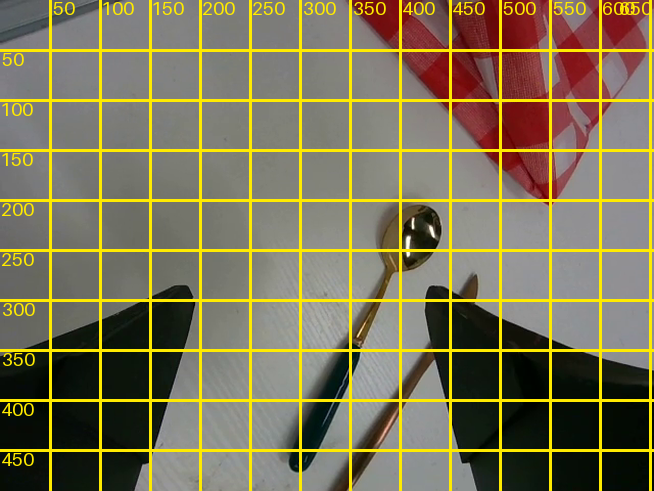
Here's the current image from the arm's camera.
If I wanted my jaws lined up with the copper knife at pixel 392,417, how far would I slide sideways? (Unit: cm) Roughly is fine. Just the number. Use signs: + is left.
-5
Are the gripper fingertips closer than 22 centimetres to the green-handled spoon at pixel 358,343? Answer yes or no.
yes
